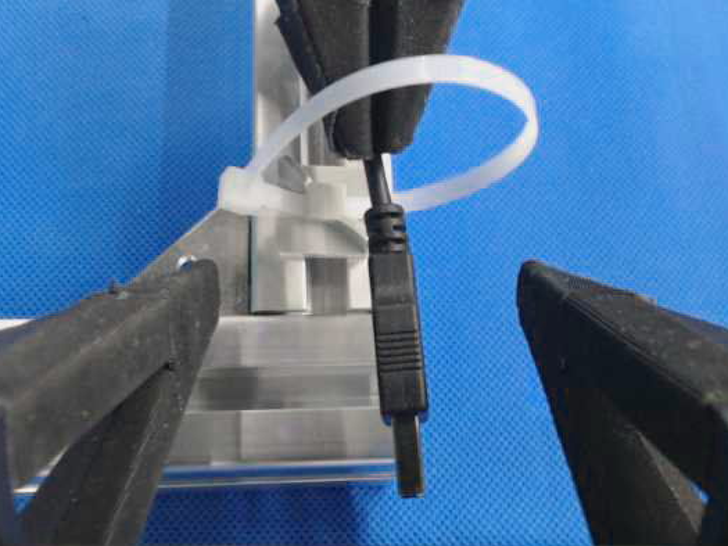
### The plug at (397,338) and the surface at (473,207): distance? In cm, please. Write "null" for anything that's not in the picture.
8.3

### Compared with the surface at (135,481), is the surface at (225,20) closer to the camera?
No.

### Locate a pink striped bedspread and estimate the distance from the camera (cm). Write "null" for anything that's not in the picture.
null

